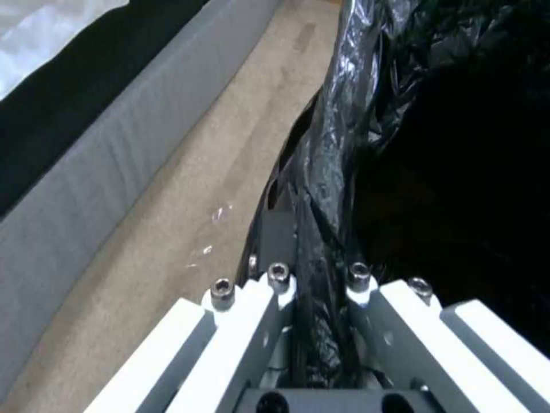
Query: Between point <432, 366> and the crinkly black liner at pixel <321, 189>, what's the distance? A rough figure will do. Don't use digits.
Result: Fifty-seven millimetres
Query: Tell me how far into the scene the crinkly black liner at pixel <321, 189> sits, measured from the camera. A rough figure will do. Don't use digits.
Result: One hundred seven millimetres
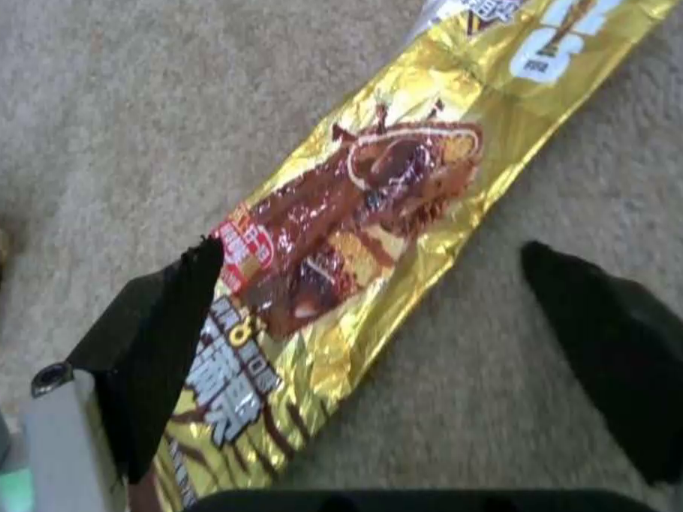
Query: Between the snack wrapper at pixel <373, 199> and point <665, 266>, what's the distance? A rough figure will do. Don't use digits.
Result: Ninety-two millimetres
Query: Tell me how far into the scene the snack wrapper at pixel <373, 199> sits, measured from the camera. A rough figure will do. Don't use digits.
Result: One hundred twenty-eight millimetres
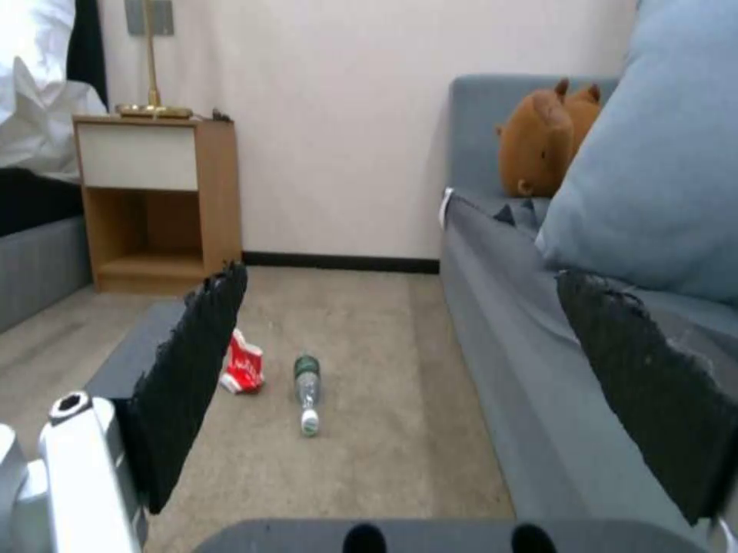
Query: Between point <458, 462> and the carton at pixel <242, 372>, what's the distance? A rough figure will do. Don't use digits.
Result: Four hundred eighty-one millimetres
Query: Tell me how far into the scene the carton at pixel <242, 372> sits, measured from the camera. A rough figure will do. Don't use digits.
Result: Eight hundred thirty-four millimetres
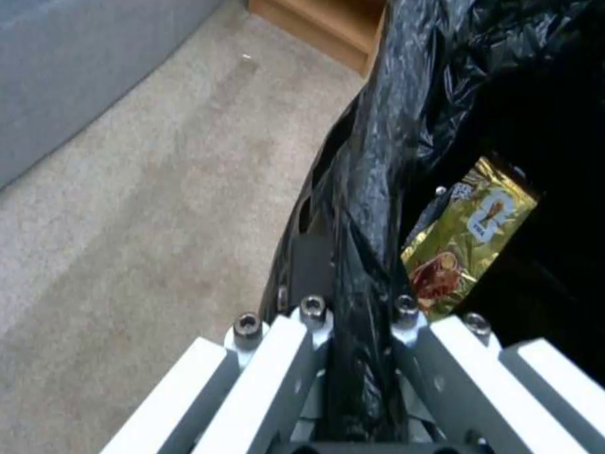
Query: Between the gold wrapper at pixel <468, 236> and the black bag liner at pixel <375, 162>, what's the distance? A rough figure will do. Don't use digits.
Result: One hundred fifty-seven millimetres
Query: Tell me how far into the scene the gold wrapper at pixel <468, 236> sits, measured from the camera. A rough figure will do. Don't use digits.
Result: Two hundred twenty-nine millimetres
